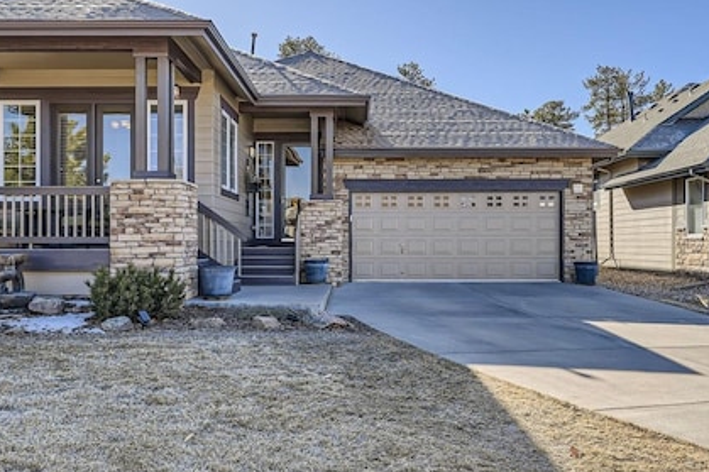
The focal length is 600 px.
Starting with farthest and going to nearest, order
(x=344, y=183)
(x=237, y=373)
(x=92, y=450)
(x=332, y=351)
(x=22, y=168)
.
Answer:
(x=344, y=183) > (x=22, y=168) > (x=332, y=351) > (x=237, y=373) > (x=92, y=450)

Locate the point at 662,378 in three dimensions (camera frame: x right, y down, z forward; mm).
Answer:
(2699, 1246, 5257)

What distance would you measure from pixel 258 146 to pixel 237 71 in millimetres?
3480

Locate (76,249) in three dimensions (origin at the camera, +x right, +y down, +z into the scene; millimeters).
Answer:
(-3955, 193, 8433)

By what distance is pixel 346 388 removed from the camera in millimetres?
4717

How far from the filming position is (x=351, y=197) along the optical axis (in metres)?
12.6

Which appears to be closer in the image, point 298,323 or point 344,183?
point 298,323

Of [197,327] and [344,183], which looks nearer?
[197,327]

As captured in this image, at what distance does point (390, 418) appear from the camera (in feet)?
13.2

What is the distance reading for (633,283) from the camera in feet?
45.6

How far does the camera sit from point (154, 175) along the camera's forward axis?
8286 mm

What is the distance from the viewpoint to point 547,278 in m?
12.8

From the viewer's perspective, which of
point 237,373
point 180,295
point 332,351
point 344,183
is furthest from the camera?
point 344,183

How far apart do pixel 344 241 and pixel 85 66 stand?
5783 millimetres

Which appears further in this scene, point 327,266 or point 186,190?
point 327,266

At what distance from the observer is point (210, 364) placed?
17.5 feet

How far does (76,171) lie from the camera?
35.2 feet

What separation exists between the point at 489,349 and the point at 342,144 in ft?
23.4

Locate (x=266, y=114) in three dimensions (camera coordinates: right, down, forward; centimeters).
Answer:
(-187, -259, 1263)

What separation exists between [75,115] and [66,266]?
11.9 ft

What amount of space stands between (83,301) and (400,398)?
5.55 meters

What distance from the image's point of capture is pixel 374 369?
209 inches

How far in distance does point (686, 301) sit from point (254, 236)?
341 inches
